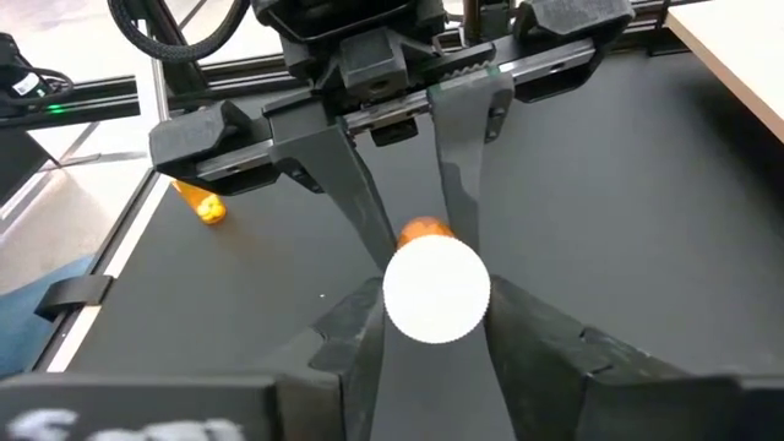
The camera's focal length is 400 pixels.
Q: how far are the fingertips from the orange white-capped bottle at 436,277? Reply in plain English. The orange white-capped bottle at 436,277 lies roughly 15 mm from the fingertips.
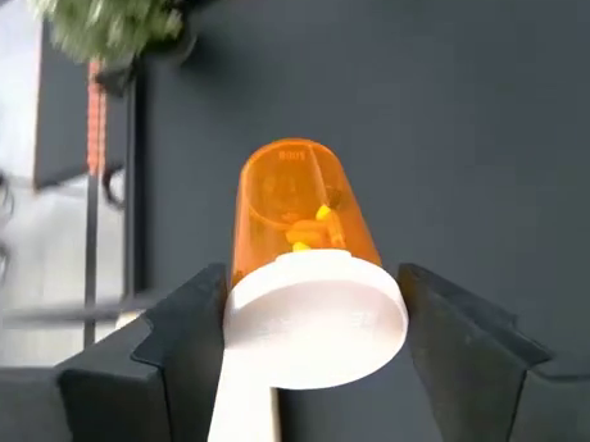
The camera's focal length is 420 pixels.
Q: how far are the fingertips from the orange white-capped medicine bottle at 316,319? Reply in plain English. The orange white-capped medicine bottle at 316,319 lies roughly 21 mm from the fingertips.
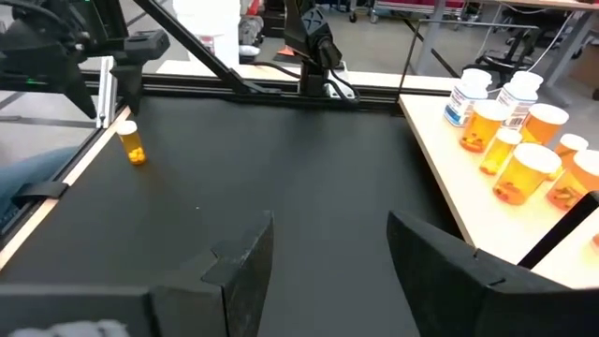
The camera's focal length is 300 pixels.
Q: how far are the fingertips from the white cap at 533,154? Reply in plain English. The white cap at 533,154 lies roughly 351 mm from the fingertips.
